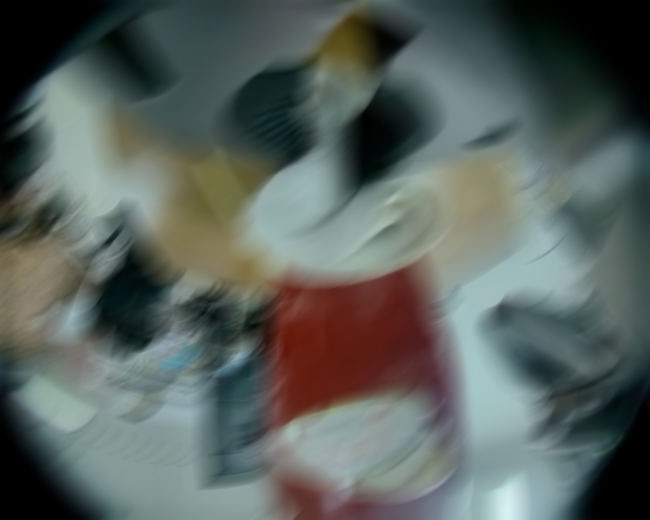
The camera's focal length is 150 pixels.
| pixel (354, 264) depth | 0.080 m |
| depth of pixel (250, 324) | 2.051 m |
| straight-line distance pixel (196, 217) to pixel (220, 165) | 0.105 m |
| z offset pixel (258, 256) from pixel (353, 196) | 0.199 m |
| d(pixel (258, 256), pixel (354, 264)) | 0.247 m |
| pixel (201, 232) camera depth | 0.217 m |
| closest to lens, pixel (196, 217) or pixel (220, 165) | Pixel (220, 165) |
